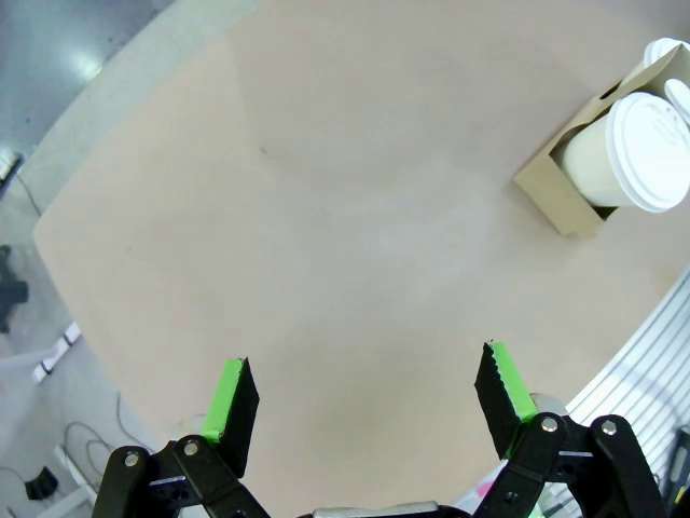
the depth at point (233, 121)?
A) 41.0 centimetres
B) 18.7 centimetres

A

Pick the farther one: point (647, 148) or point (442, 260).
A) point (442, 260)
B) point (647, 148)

A

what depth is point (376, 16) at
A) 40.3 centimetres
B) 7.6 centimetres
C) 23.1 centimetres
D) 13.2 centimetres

A

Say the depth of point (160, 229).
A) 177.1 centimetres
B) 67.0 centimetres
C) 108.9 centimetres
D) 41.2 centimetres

D

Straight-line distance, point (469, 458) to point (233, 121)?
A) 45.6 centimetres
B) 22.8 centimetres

A

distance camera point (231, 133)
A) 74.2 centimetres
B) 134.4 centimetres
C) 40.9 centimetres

C

